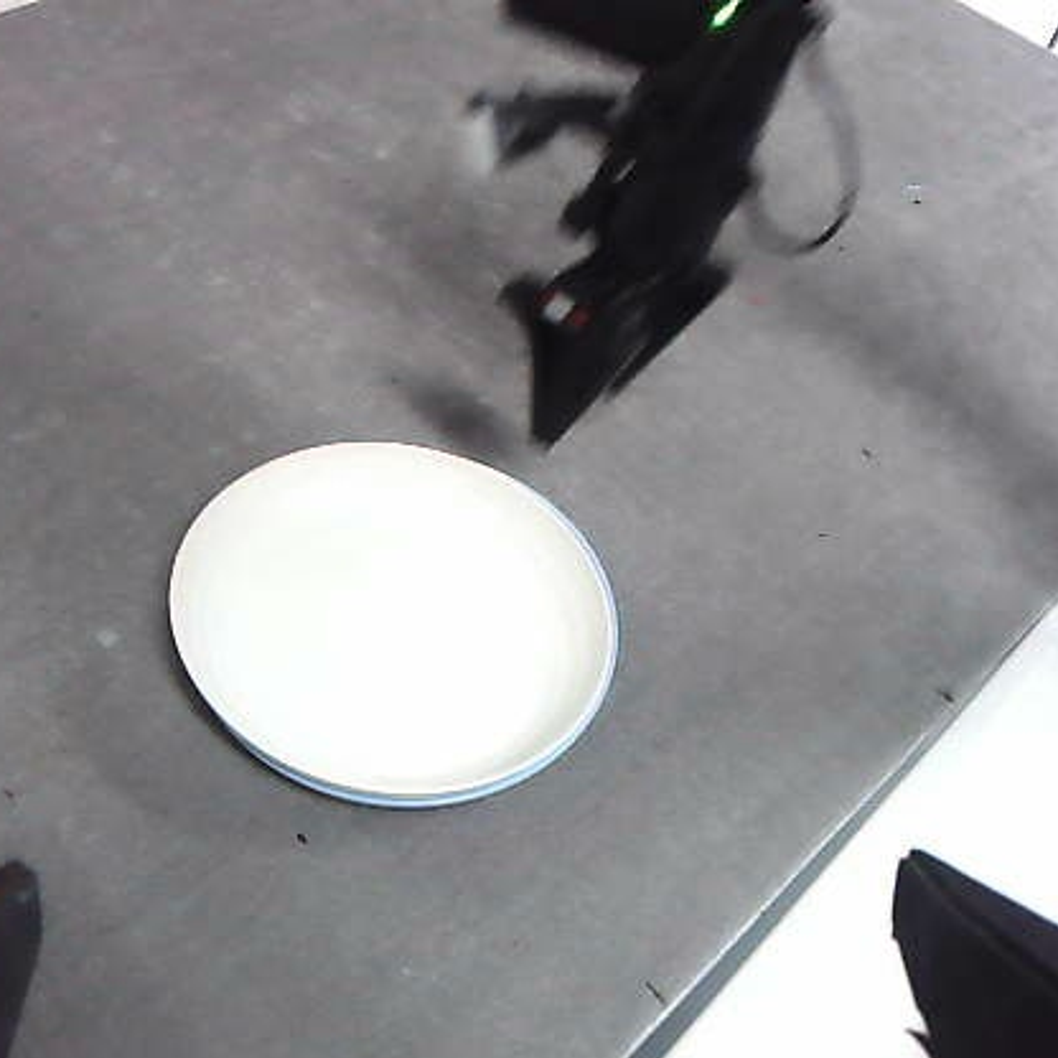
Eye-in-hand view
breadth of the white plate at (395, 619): 21 centimetres
